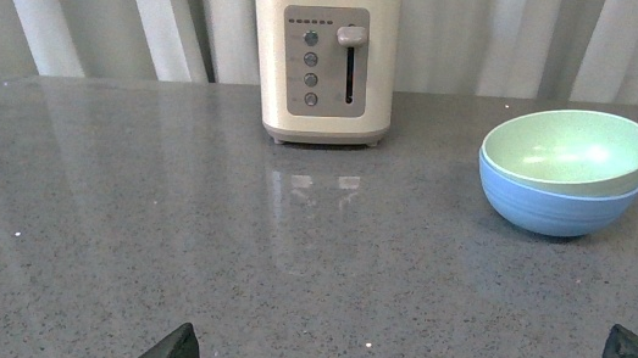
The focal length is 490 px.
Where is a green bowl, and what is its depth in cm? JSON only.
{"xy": [569, 152], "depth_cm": 46.4}
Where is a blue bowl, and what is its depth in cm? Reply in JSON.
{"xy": [548, 213], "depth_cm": 38.0}
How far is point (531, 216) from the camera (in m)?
0.39
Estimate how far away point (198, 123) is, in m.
0.63
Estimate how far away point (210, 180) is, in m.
0.49
